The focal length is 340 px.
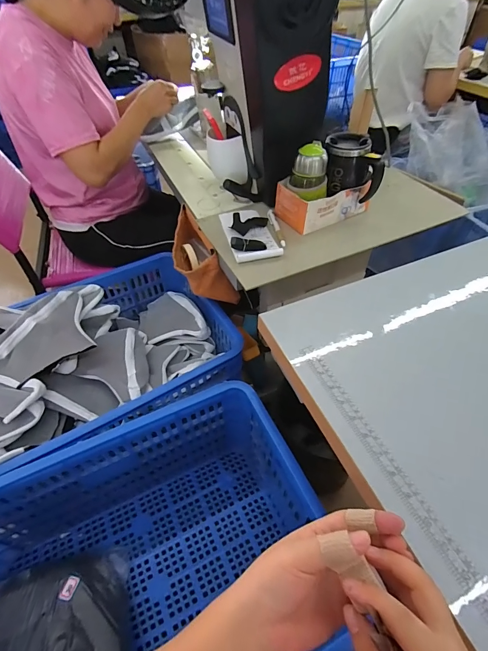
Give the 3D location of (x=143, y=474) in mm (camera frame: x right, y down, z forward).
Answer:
(-216, 320, 720)

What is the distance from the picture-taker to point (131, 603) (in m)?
0.66

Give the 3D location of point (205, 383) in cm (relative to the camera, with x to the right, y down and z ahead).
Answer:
(-8.4, 12.6, 73.4)

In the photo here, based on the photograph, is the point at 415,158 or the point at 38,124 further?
the point at 415,158

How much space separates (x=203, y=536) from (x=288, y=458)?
1.123ft

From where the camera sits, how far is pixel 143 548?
2.347 ft

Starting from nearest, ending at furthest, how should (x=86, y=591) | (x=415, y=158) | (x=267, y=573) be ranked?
(x=267, y=573) < (x=86, y=591) < (x=415, y=158)

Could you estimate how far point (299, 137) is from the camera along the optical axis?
0.65m

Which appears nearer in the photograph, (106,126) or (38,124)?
(38,124)

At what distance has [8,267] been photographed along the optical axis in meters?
1.74

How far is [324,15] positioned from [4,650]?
3.652 feet

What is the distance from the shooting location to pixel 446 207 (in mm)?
785

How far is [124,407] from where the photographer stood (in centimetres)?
64.2

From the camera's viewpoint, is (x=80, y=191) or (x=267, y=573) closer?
(x=267, y=573)

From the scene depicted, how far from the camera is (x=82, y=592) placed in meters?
0.60

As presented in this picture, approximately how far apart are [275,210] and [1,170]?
2.828 ft

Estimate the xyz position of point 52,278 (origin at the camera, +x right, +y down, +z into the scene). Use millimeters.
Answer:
(-576, -143, 1009)

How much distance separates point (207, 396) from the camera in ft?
2.10

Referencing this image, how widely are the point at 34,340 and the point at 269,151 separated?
0.61 m

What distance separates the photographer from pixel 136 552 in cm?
70.9

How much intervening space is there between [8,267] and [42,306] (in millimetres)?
1282

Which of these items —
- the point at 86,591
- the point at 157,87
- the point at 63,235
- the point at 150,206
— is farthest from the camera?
the point at 150,206

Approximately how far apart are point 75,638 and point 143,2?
969mm
